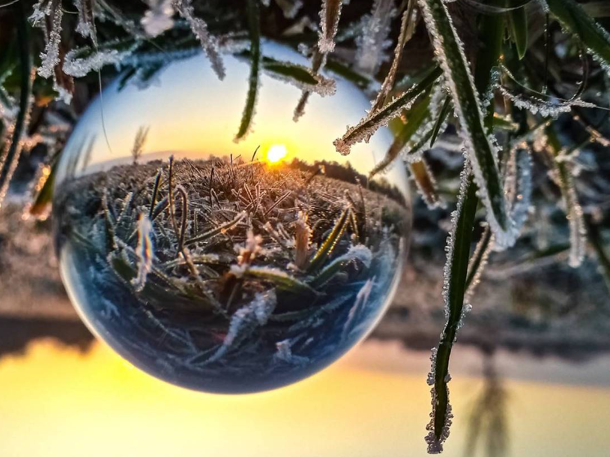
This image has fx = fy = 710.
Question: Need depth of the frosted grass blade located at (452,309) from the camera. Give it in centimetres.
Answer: 14.6 cm

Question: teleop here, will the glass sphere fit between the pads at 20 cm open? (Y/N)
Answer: Y

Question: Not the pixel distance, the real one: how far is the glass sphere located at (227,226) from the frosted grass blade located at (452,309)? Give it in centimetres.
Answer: 5.0 cm

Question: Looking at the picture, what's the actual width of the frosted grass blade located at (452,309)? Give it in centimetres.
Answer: 0.4 cm

